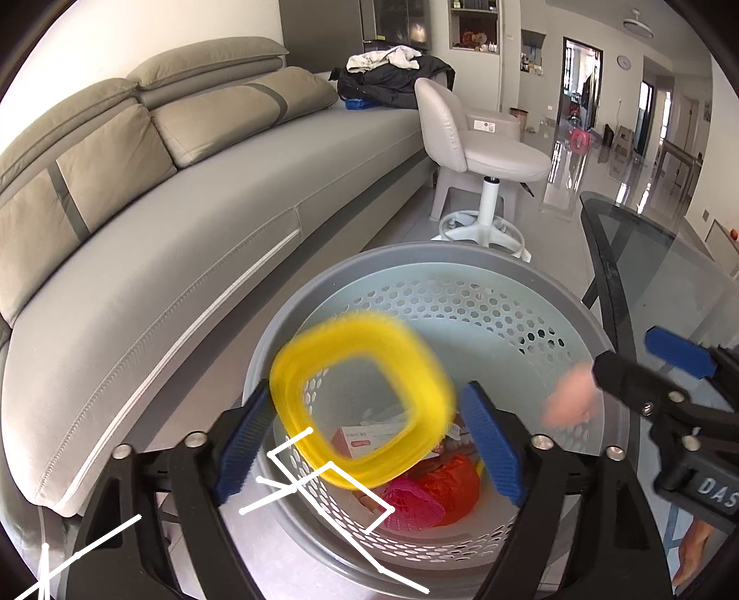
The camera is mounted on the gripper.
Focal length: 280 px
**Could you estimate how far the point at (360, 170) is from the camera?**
Measured from the camera, the point at (360, 170) is 21.7 inches away.

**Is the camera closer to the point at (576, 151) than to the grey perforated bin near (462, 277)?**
no

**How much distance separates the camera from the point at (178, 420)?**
The camera is separated from the point at (178, 420) by 13.7 inches.

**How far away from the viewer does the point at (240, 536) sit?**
The z-distance from the camera to the point at (240, 536) is 15.4 inches.

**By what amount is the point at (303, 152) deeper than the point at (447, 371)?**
Depth-wise, the point at (303, 152) exceeds the point at (447, 371) by 4.3 inches.

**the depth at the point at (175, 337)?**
The camera sees the point at (175, 337) at a depth of 11.2 inches.

